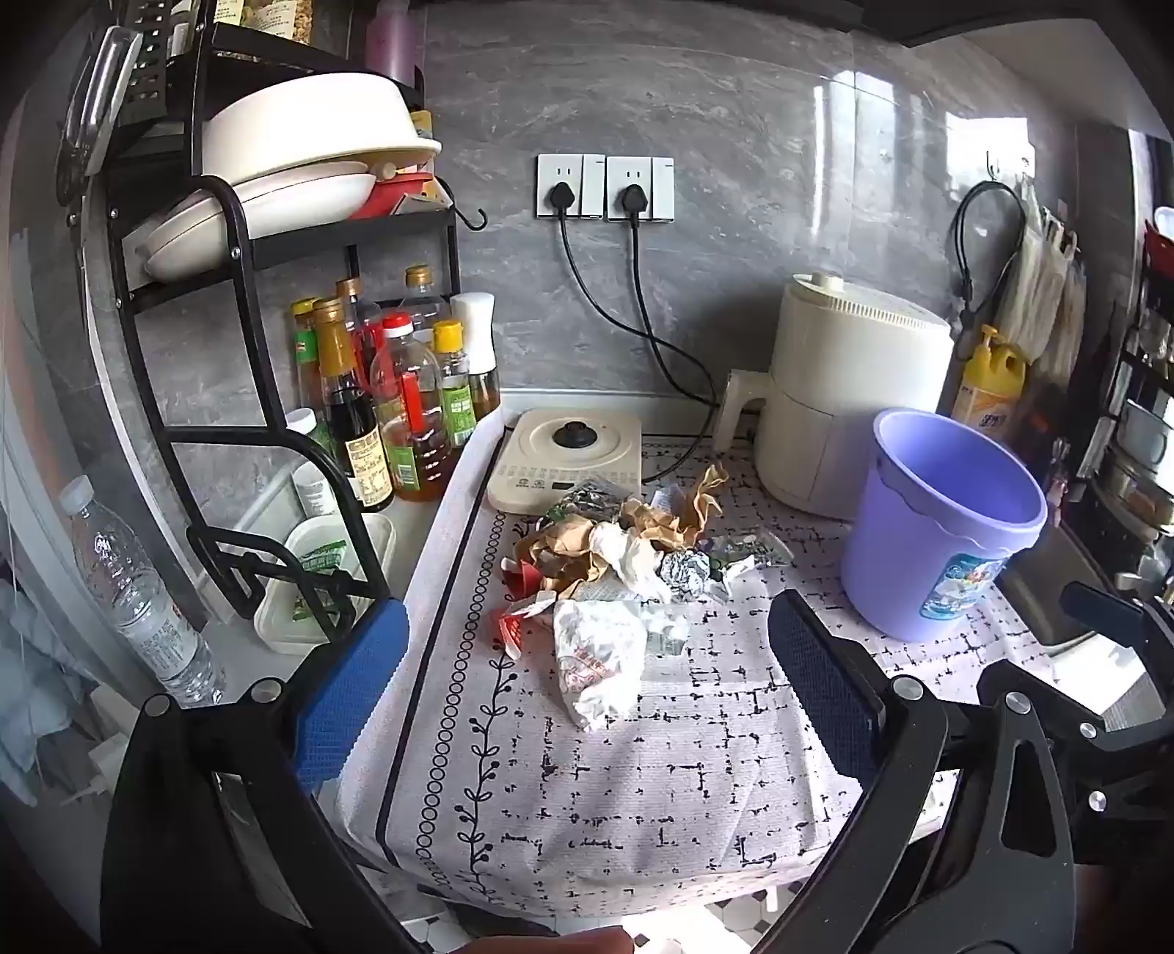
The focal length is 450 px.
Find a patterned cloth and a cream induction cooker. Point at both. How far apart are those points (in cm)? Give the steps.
Patterned cloth: pixel (715, 793), depth ≈ 24.1 cm
Cream induction cooker: pixel (560, 448), depth ≈ 56.6 cm
Gap in the image plane ≈ 27.6 cm
Depth gap = 56.6 − 24.1 = 32.5 cm
Straight-line distance = √(gap in the image plane² + depth gap²) = √(27.6² + 32.5²) = 42.6 cm
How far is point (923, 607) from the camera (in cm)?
29.3
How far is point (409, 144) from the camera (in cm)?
23.3
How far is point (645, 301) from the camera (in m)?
0.581
